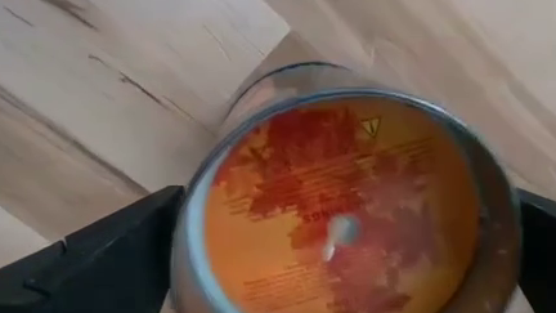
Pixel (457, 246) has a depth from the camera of 103 mm.
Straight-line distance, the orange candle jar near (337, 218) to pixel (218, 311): 36 mm.
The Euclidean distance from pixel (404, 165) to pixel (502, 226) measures 28 mm.
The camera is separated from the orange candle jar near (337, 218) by 102 mm.
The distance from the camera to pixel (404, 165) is 97 mm.
